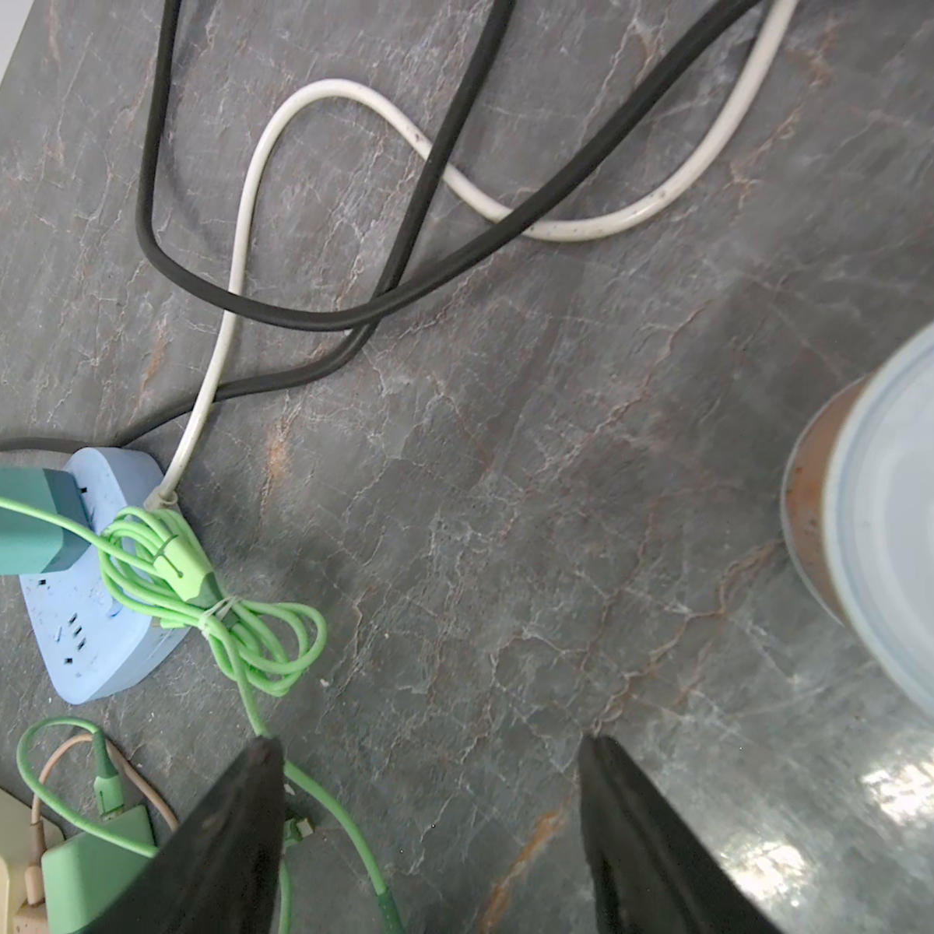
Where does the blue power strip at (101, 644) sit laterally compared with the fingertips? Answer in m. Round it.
0.15 m to the left
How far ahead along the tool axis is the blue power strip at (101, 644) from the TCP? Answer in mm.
~117 mm
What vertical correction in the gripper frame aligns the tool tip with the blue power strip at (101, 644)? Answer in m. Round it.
0.09 m down
